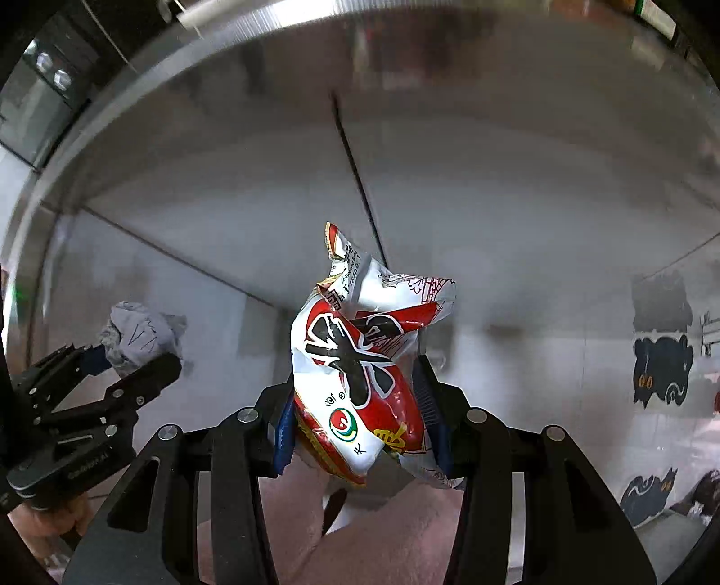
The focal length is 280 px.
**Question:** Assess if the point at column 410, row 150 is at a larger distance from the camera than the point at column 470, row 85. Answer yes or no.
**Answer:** yes

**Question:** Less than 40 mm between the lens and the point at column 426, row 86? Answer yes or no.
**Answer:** no

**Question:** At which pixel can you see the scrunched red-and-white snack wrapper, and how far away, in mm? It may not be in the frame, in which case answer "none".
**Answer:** column 360, row 356, 83 mm

